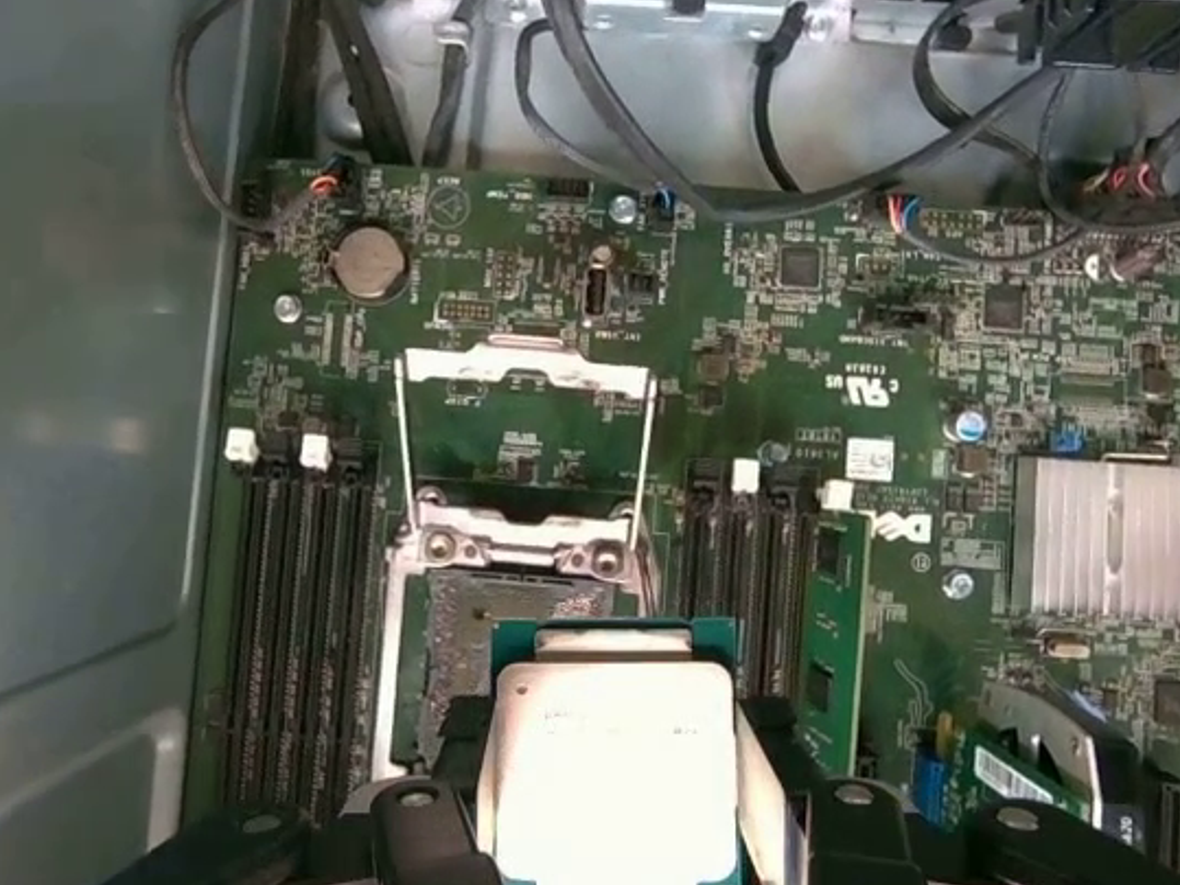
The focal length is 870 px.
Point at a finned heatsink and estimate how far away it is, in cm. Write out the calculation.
Position in the image: (1108, 539)
Edges: (1102, 618), (1109, 461)
Apparent size = √((1109 − 1102)² + (618 − 461)²) = 157 px
True size ≈ 4.2 cm
Depth = focal length × true size ÷ apparent size = 870 × 4.2 ÷ 157 = 23.3 cm
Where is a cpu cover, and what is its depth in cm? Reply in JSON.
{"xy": [530, 373], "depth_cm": 24.6}
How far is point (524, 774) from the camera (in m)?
0.15
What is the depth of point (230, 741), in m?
0.24
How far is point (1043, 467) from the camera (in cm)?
23.3
